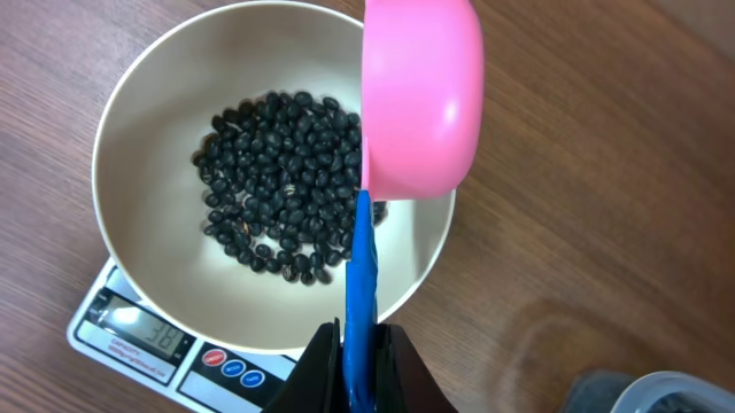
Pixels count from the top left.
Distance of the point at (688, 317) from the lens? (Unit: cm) 32.0
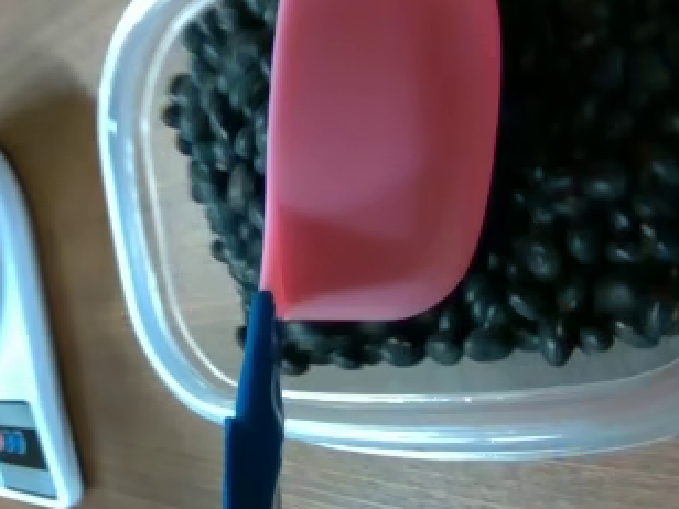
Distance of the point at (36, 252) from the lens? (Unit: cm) 35.9
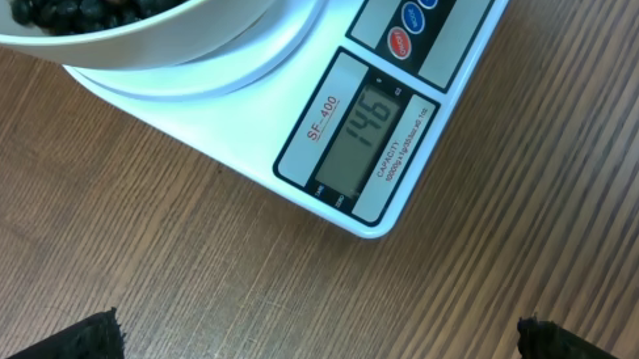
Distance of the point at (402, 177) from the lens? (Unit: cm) 20.0
